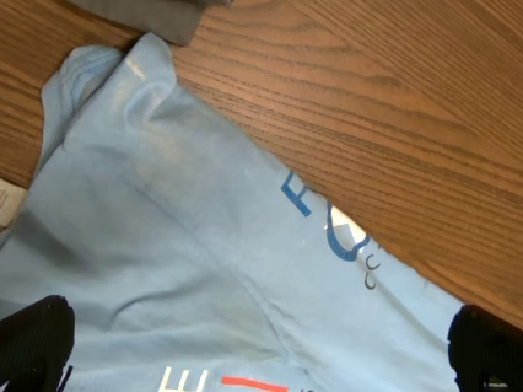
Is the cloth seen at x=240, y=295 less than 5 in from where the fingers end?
no
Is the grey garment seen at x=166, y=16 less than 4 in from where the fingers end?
no
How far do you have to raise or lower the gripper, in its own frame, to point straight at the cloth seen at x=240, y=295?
5.4 in down
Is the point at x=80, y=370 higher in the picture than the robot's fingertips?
no
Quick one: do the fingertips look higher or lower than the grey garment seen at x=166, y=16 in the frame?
lower
